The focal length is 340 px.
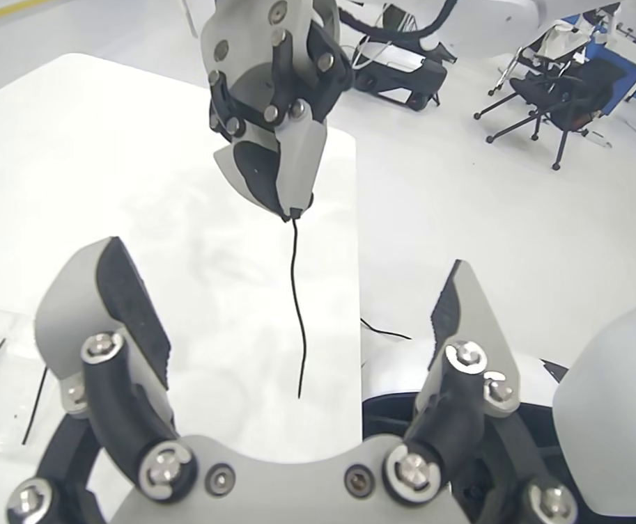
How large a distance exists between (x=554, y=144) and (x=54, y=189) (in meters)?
3.488

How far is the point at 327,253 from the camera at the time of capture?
0.443 m

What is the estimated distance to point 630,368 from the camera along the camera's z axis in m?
0.312

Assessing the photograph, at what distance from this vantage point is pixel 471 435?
6.7cm

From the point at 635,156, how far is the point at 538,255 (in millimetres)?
2759

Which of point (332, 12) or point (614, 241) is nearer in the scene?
point (332, 12)

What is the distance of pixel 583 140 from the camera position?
3104 millimetres

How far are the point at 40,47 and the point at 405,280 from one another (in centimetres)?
230.8

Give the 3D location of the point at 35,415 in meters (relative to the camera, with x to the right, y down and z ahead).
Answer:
(-0.213, 0.118, 0.230)

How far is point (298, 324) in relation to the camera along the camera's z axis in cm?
35.9

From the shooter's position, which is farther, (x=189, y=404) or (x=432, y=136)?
(x=432, y=136)

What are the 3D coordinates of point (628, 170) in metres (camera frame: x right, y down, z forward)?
(2.767, -0.814, 2.978)

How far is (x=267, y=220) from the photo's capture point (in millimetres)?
448

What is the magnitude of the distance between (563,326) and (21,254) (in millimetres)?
1823

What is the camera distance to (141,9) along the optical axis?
2.317 m

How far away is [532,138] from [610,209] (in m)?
0.814

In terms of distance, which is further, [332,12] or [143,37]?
[143,37]

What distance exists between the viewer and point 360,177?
5.800 feet

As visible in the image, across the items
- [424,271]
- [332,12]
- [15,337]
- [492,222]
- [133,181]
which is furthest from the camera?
[492,222]

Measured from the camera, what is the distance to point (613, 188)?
2.592m

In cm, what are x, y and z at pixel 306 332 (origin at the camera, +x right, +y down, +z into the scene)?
(-1.2, 7.4, 35.6)

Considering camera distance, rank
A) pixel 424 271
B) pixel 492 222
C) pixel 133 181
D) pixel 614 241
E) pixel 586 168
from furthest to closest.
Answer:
pixel 586 168, pixel 614 241, pixel 492 222, pixel 424 271, pixel 133 181

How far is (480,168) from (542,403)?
1844mm
